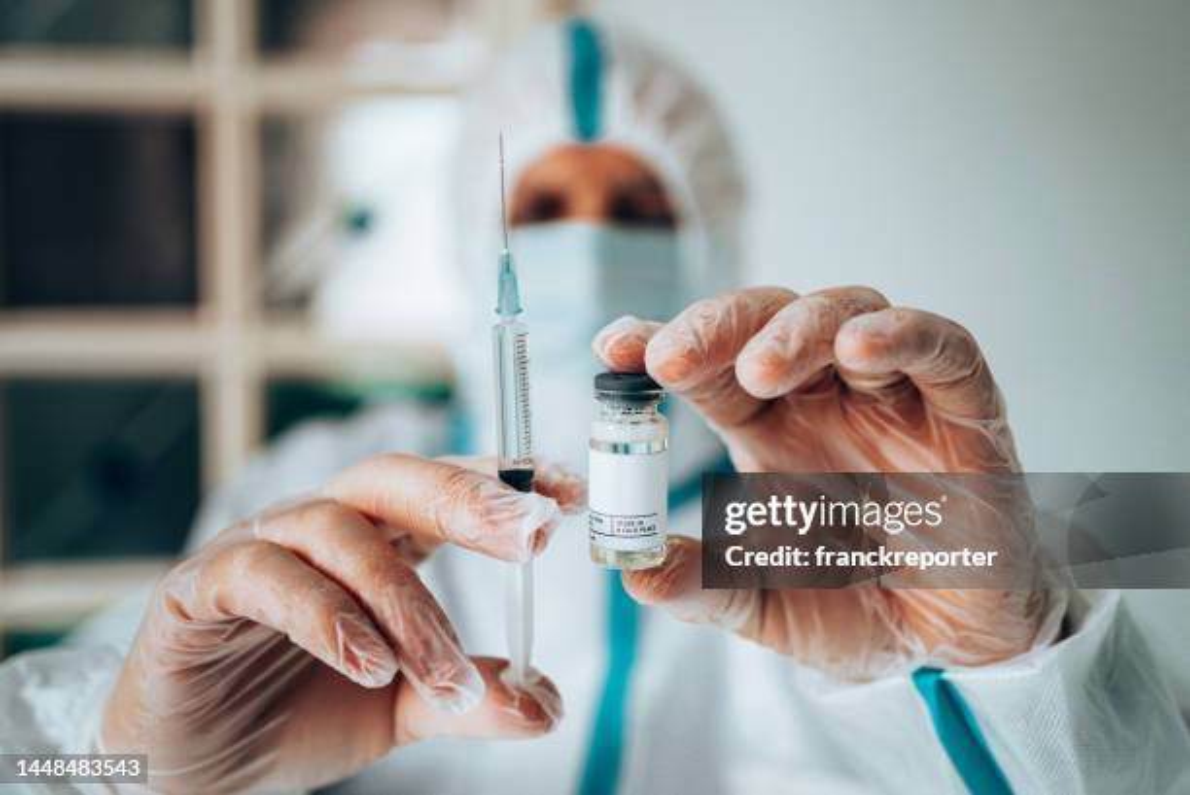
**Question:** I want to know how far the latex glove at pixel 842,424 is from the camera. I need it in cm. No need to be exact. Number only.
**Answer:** 31

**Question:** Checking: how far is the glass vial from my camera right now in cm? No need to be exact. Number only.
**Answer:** 28

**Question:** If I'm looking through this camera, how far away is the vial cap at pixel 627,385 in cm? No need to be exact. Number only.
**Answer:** 27

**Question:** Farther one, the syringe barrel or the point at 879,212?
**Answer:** point at 879,212

